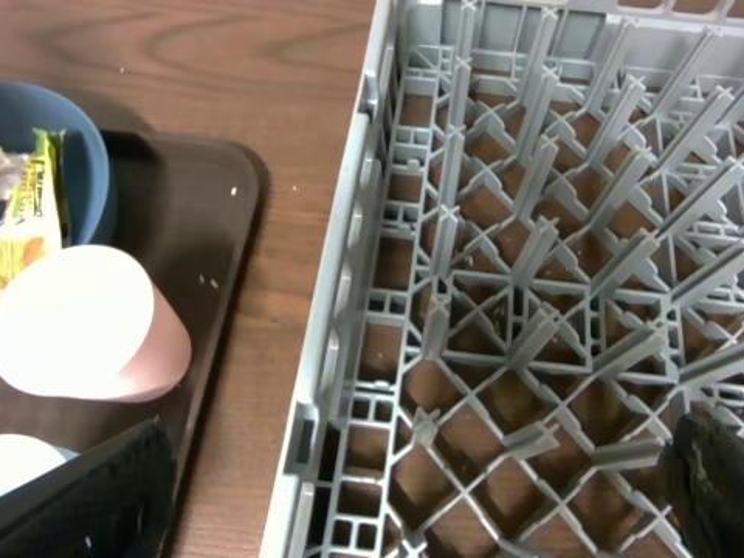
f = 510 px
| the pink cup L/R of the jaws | left |
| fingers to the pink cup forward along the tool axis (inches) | 5.1 |
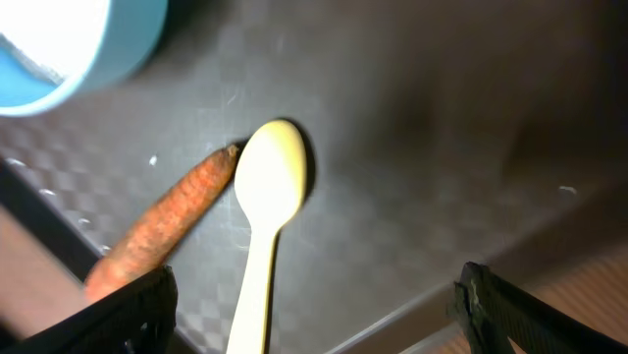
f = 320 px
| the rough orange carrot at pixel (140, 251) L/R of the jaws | left |
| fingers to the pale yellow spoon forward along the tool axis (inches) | 2.6 |
